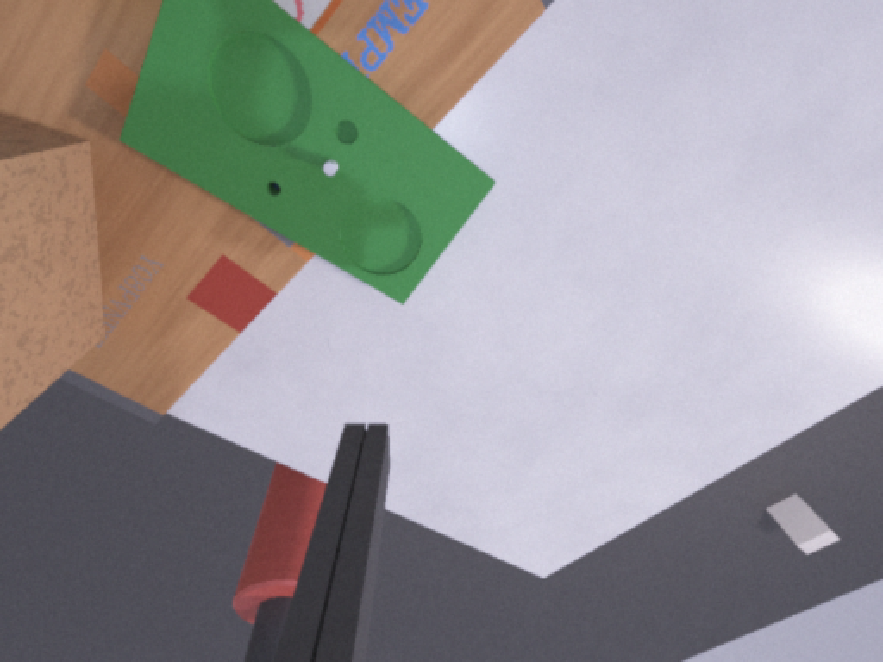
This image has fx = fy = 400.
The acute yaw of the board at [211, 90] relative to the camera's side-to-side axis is 37°.
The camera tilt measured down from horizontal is 57°.
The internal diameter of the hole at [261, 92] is 0.04 m.
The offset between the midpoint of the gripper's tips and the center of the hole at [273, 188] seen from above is 0.06 m.
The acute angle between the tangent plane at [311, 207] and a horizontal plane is 0°.
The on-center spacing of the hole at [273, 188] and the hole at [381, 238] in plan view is 0.05 m.
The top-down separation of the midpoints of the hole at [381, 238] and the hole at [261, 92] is 0.08 m.
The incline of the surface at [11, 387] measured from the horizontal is 90°.
